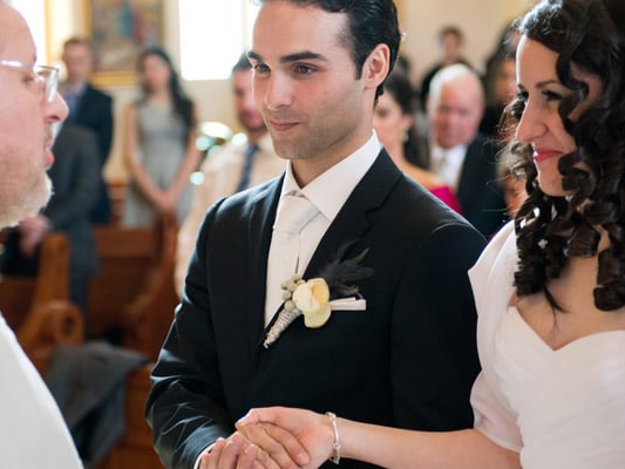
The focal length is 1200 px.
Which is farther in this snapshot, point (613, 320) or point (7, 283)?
point (7, 283)

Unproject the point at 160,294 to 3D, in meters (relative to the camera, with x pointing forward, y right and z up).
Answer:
(6.34, -0.81, -0.32)

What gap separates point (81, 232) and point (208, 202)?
109 centimetres

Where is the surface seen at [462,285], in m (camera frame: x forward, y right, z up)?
(2.42, 0.30, -0.10)

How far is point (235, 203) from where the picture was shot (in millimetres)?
2728

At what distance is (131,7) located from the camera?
1495cm

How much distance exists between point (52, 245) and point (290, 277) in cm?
366

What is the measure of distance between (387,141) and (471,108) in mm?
2048

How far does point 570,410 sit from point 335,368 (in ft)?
1.70

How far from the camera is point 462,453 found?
2273 millimetres

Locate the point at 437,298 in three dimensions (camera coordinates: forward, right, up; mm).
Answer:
(2378, 247, -126)

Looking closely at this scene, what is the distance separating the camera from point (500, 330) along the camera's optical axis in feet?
7.33

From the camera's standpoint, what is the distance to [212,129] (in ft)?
41.2

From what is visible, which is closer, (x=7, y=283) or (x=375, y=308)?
(x=375, y=308)

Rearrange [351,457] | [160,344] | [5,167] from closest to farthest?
[5,167], [351,457], [160,344]

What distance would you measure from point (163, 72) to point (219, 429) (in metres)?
7.59

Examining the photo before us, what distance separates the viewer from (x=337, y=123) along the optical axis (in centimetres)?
250

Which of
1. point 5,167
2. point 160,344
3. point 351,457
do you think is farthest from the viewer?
point 160,344

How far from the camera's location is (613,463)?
2051 mm

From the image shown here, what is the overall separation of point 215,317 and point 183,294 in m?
0.21

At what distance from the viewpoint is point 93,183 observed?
7026 millimetres

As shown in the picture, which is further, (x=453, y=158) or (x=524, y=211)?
(x=453, y=158)

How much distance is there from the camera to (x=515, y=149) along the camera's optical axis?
2352mm
